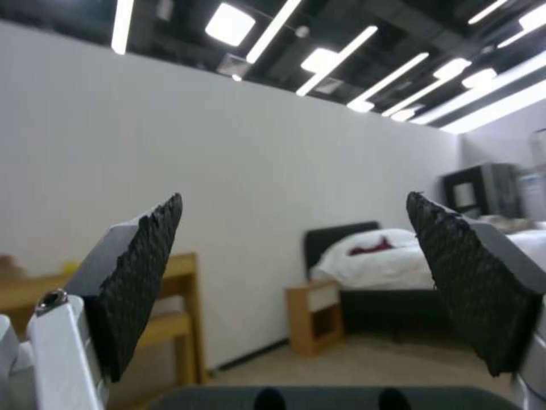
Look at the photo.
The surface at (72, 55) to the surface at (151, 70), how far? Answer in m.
0.57 metres
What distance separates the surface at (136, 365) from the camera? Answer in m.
2.03 metres
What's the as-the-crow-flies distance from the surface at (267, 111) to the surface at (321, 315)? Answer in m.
1.74 metres
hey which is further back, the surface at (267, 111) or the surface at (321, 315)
the surface at (267, 111)
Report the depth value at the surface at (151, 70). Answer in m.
2.45 metres
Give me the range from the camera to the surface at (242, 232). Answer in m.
2.72 metres
